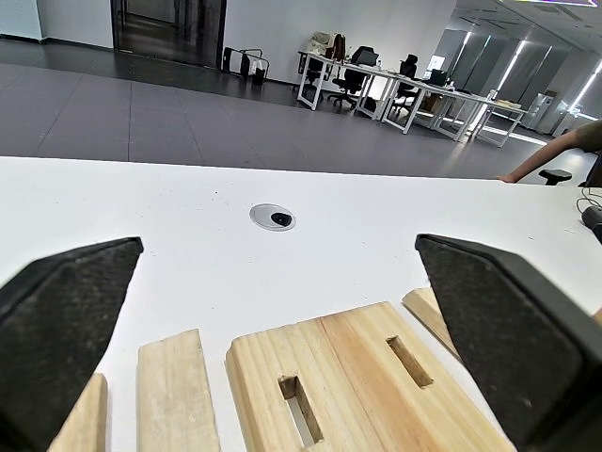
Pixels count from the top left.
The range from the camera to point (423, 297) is 27 cm.
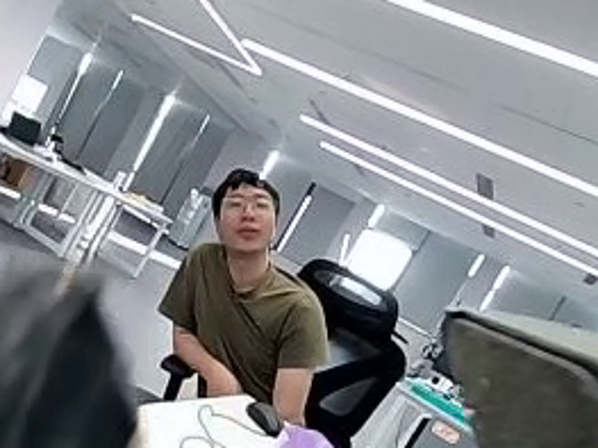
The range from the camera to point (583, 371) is 7 cm.
